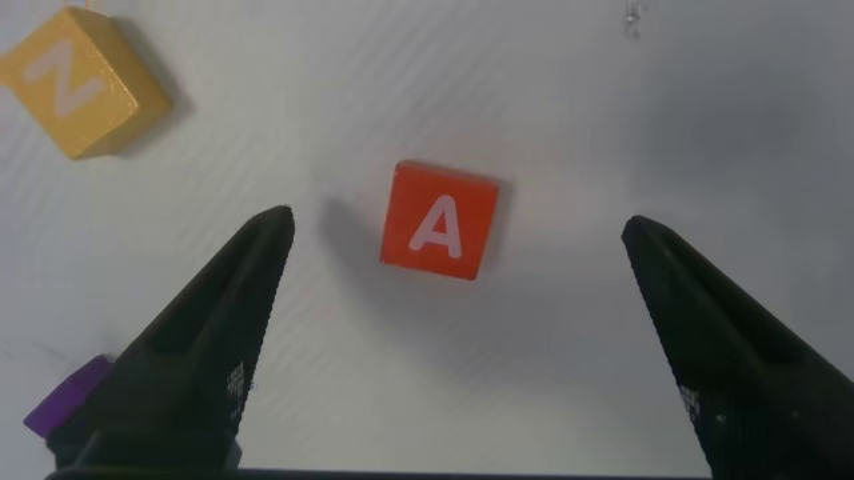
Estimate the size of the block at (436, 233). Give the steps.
Physical size ≈ 3.1 cm
Edge pixels: (429, 271), (448, 170)
Size in pixels = sqrt((448 - 429)^2 + (271 - 170)^2) = 103 px
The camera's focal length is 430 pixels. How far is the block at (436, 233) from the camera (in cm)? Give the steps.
Distance = focal length * physical size / size in pixels = 430 * 3.1 / 103 = 12.9 cm
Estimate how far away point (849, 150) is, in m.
0.131
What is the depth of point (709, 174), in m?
0.134
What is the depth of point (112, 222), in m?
0.145
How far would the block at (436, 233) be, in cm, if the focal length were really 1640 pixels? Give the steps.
Distance = focal length * physical size / size in pixels = 1640 * 3.1 / 103 = 49.4 cm
